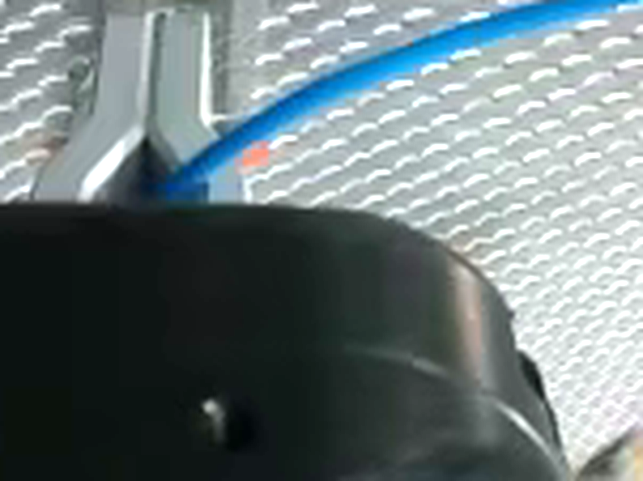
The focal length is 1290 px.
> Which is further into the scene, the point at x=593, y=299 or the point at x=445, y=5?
The point at x=593, y=299
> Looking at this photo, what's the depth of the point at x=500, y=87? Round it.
~47 cm
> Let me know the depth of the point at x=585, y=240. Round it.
~56 cm
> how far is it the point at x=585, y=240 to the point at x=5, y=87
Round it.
~25 cm
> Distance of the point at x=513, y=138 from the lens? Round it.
~50 cm
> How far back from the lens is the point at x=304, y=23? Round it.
~44 cm
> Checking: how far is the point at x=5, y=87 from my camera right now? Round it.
~47 cm
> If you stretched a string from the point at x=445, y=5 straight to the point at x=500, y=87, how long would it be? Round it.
~5 cm
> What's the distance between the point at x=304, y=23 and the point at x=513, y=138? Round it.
~10 cm
